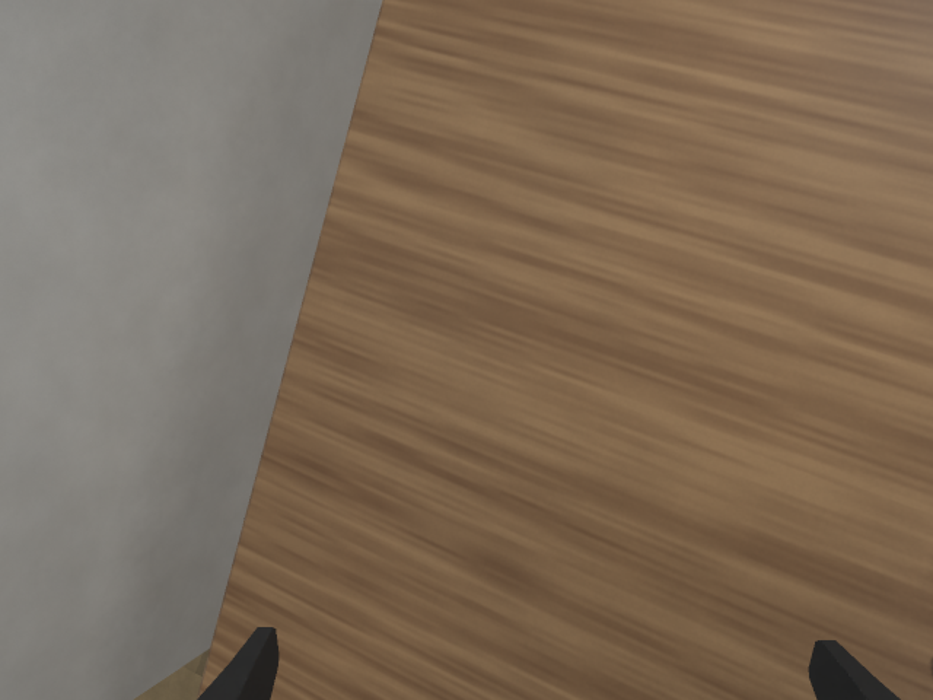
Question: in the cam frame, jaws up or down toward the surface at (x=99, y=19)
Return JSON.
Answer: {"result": "up"}

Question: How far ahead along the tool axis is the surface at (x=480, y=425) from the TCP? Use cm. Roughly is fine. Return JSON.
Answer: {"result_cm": 11}

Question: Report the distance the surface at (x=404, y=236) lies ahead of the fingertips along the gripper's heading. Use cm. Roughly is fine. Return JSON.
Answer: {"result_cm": 14}

